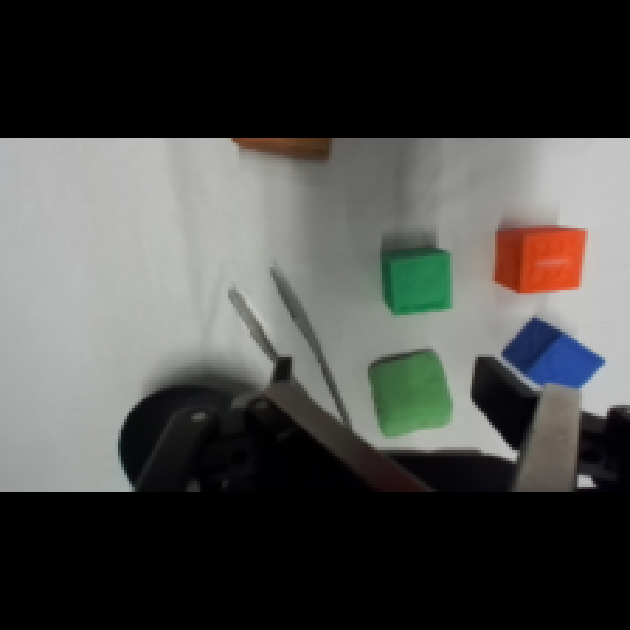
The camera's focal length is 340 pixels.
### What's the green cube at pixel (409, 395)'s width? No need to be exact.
about 82 millimeters

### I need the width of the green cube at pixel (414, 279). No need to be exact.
about 58 millimeters

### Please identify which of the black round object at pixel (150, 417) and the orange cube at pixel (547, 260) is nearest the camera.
the orange cube

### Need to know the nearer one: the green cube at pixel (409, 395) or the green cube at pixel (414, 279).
the green cube at pixel (414, 279)

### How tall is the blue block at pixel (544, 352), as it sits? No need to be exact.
about 49 millimeters

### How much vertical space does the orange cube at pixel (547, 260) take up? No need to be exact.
about 52 millimeters

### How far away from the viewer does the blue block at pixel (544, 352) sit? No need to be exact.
about 350 millimeters

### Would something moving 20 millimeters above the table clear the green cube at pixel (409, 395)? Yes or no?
no

